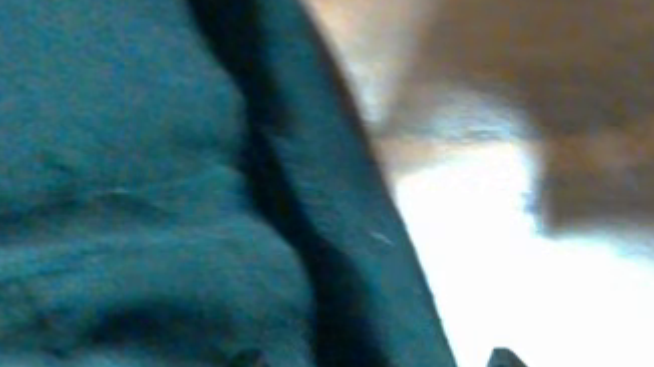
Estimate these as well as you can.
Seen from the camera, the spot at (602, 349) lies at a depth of 4 inches.
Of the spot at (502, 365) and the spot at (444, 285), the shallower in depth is the spot at (502, 365).
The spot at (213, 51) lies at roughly 5 inches from the camera.
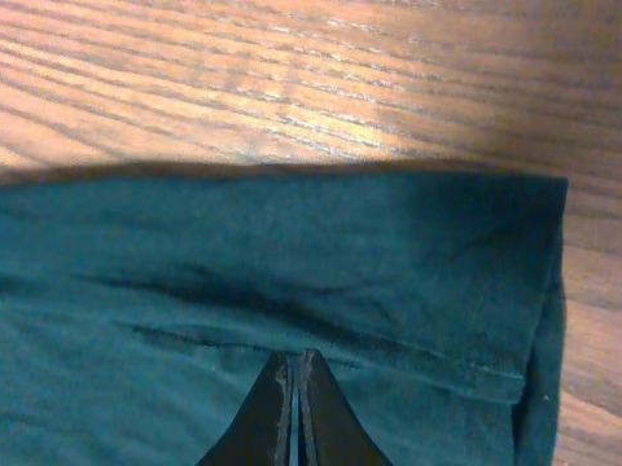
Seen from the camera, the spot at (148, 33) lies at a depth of 7 inches.
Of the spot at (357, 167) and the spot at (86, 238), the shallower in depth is the spot at (357, 167).
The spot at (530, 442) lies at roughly 6 inches from the camera.
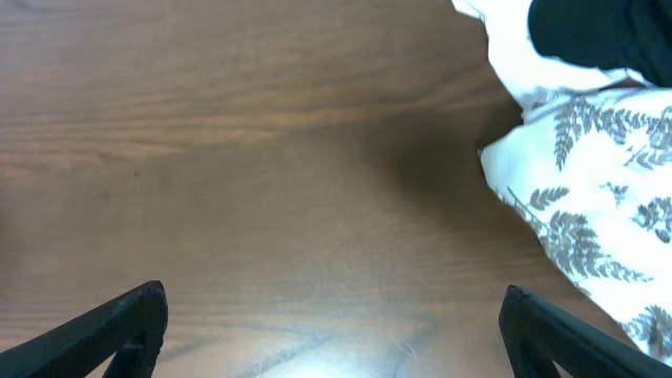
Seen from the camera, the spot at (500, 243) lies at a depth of 11 inches.
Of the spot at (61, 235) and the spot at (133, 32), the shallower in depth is the spot at (61, 235).
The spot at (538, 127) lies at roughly 9 inches from the camera.
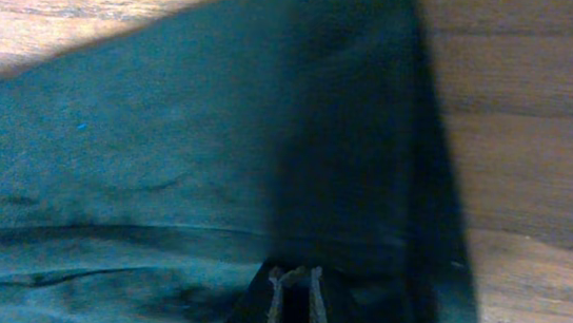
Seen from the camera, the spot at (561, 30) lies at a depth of 3 inches.
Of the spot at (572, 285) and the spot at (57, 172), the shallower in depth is the spot at (572, 285).
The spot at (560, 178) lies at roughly 3 inches from the camera.
